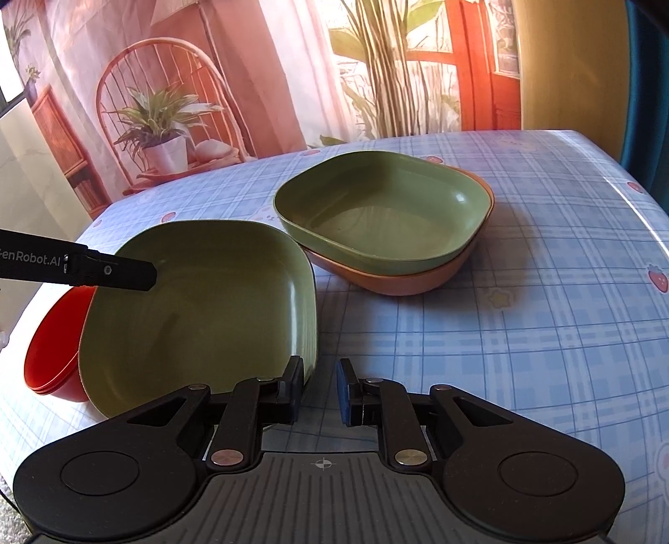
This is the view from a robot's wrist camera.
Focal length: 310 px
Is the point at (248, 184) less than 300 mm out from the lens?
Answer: No.
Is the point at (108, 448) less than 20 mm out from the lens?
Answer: No.
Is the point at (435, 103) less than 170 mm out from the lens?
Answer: No.
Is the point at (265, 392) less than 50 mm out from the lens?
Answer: No.
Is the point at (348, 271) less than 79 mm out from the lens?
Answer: No.
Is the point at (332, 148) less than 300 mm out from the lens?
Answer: No.
